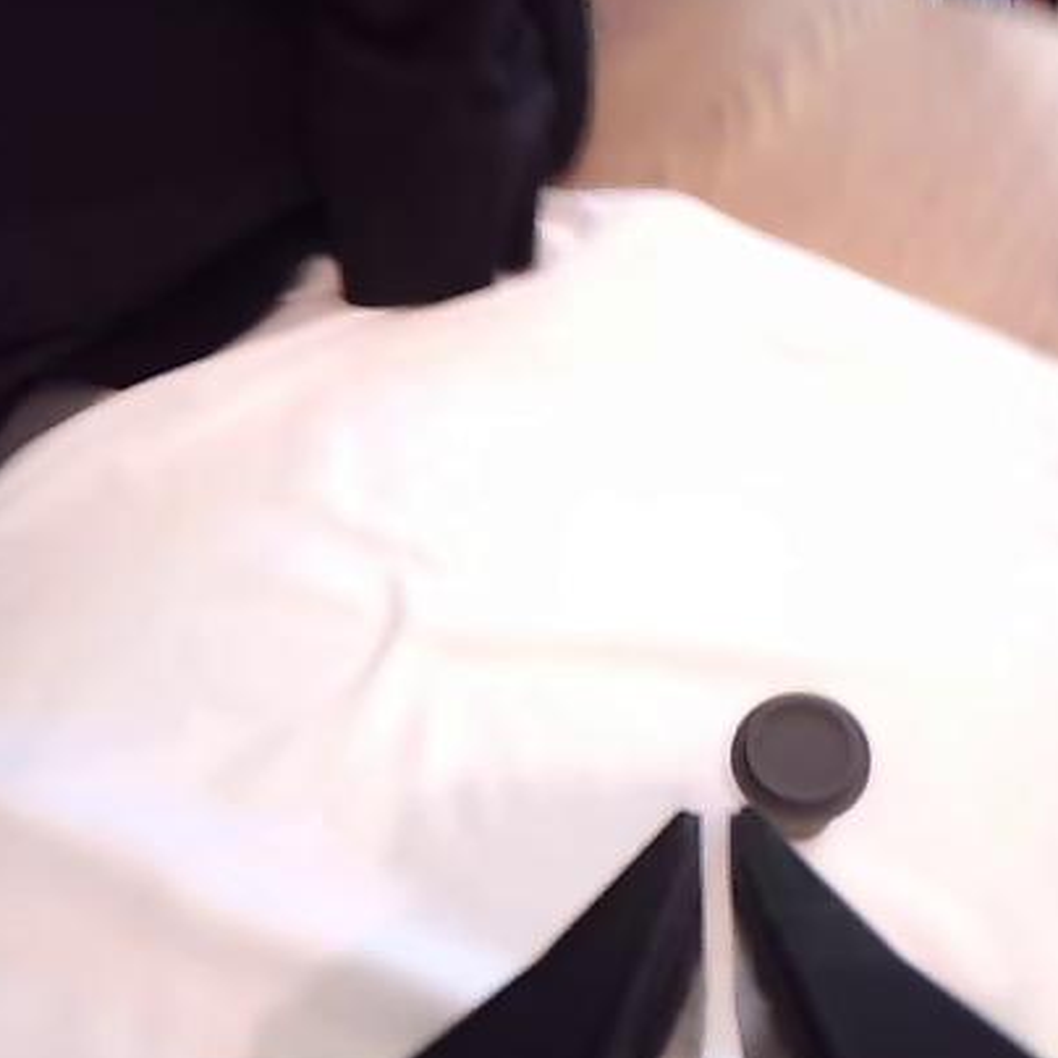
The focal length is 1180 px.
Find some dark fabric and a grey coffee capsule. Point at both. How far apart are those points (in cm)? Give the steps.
Dark fabric: at (111, 158), depth ≈ 33.3 cm
Grey coffee capsule: at (805, 758), depth ≈ 31.6 cm
Gap in the image plane ≈ 25.4 cm
Depth gap = 33.3 - 31.6 = 1.7 cm
Straight-line distance = sqrt(gap in the image plane^2 + depth gap^2) = sqrt(25.4^2 + 1.7^2) = 25.5 cm
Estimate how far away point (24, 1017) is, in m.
0.314
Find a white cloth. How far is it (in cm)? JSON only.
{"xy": [472, 601], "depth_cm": 36.5}
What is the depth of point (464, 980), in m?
0.312
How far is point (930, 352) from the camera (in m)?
0.404
